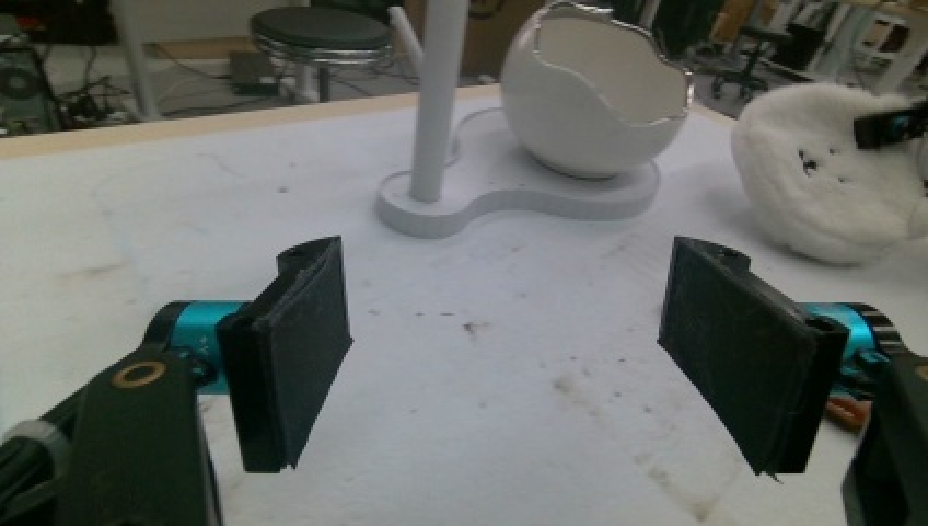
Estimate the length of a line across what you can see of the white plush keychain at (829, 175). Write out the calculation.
True size ≈ 14.4 cm
Edges: (813, 84), (846, 263)
Size in the image = √((846 − 813)² + (263 − 84)²) = 182 px
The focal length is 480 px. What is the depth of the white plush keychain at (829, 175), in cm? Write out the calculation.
Depth = focal length × true size / size in the image = 480 × 14.4 / 182 = 38.0 cm
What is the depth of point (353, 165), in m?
0.339
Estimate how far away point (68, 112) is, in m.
1.455
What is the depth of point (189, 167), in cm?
30.1
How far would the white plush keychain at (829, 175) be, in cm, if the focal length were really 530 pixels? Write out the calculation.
Depth = focal length × true size / size in the image = 530 × 14.4 / 182 = 41.9 cm
